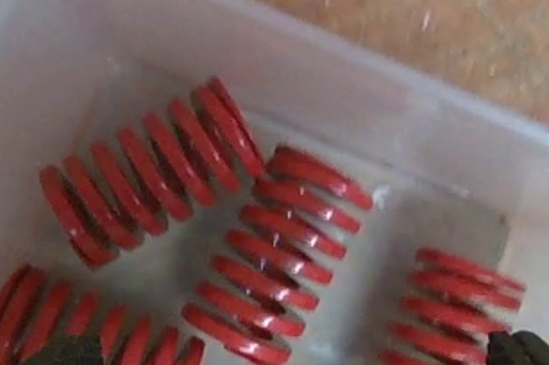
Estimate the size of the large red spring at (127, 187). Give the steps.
Physical size ≈ 5.0 cm
Endpoints: (61, 223), (246, 124)
Apparent size = √((246 - 61)² + (223 - 124)²) = 210 px
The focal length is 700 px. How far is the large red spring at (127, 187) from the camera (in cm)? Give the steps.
Distance from the camera = focal length × physical size / apparent size = 700 × 5.0 / 210 = 16.7 cm
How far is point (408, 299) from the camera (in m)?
0.178
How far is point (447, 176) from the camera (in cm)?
18.9
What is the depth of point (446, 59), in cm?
21.3
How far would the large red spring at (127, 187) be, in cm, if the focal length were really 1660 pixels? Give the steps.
Distance from the camera = focal length × physical size / apparent size = 1660 × 5.0 / 210 = 39.5 cm
